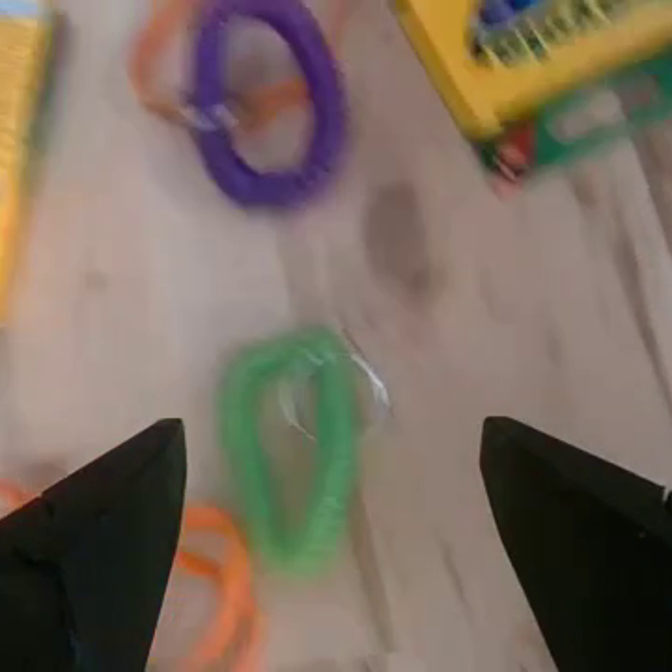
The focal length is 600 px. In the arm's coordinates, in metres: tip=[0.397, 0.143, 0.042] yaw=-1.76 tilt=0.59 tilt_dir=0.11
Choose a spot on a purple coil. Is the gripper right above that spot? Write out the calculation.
Purple coil: at (282, 189)
Going straight down, the gripper lands at: (365, 441)
Error right in the image ≈ -0.020 m
Error up in the image ≈ 0.066 m
Image right, in the arm's axes = (cos(yaw), sin(yaw)) = (cos(-1.76), sin(-1.76)) = (-0.188, -0.982)
Image up, in the arm's axes = (-sin(yaw), cos(yaw)) = (0.982, -0.188)
Move = error right × image right + error up × image up = -0.020 × (-0.188, -0.982) + 0.066 × (0.982, -0.188) = (0.069, 0.007) m
Goal = tip + move = (0.397, 0.143) + (0.069, 0.007) = (0.466, 0.150) m
Distance to move = √(0.069² + 0.007²) = 0.069 m
Lined up (within 0.02 m)? 0.069 ≥ 0.02, so no
